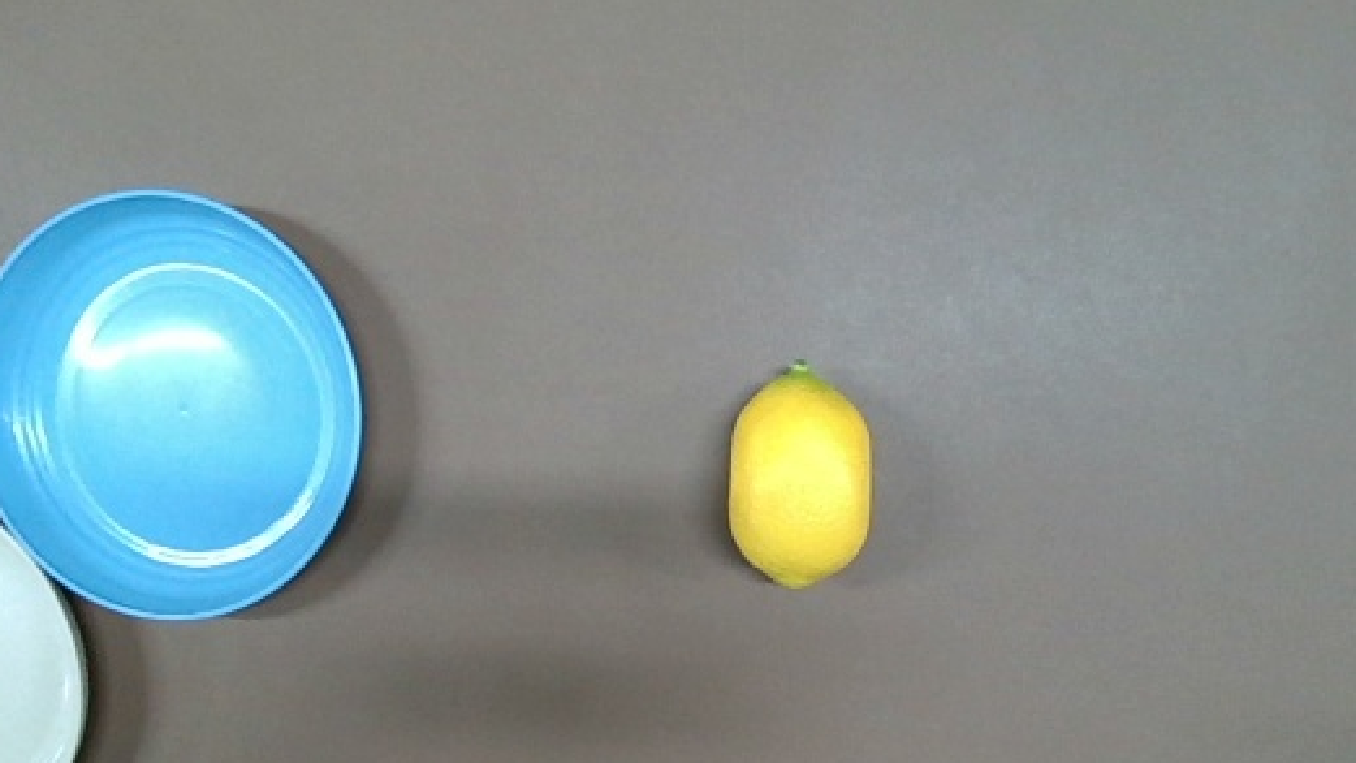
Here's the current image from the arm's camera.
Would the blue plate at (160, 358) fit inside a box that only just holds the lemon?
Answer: No.
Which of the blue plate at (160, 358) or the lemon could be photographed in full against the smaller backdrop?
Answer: The lemon.
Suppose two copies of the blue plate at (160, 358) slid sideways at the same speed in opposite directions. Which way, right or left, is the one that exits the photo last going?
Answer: Right.
